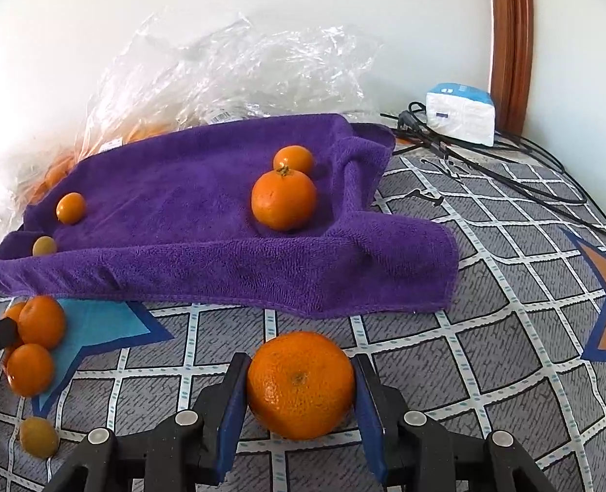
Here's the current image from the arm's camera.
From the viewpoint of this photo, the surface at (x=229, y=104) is 13.0 inches away.
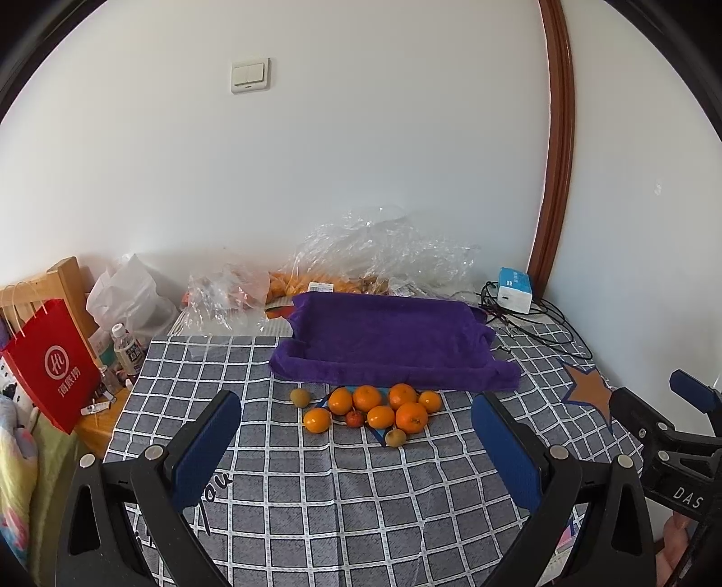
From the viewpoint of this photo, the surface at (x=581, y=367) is 16.6 inches away.
